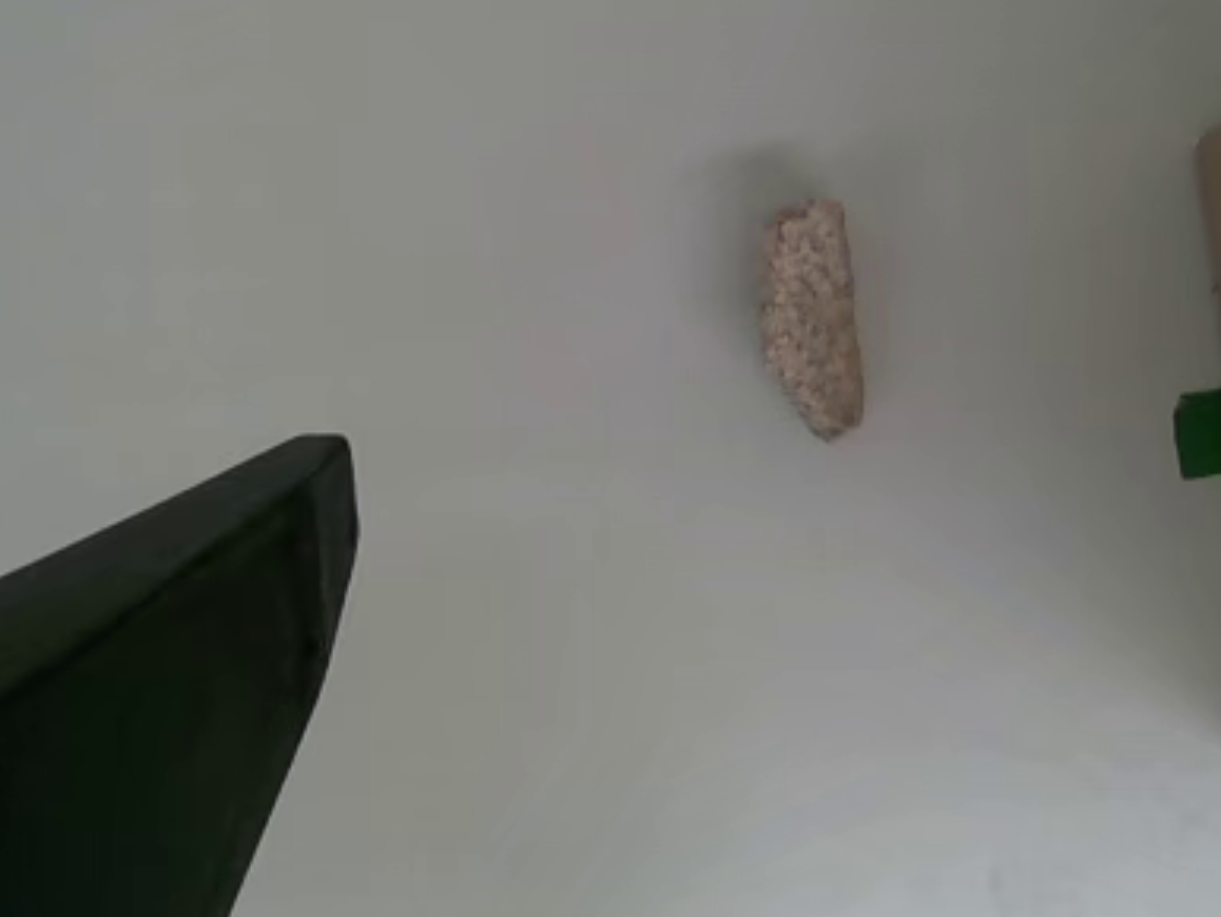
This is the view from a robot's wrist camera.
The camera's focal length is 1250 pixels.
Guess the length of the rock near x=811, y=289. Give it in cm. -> Roughly 6.7 centimetres
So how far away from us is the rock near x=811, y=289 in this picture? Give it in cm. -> Roughly 33.7 centimetres
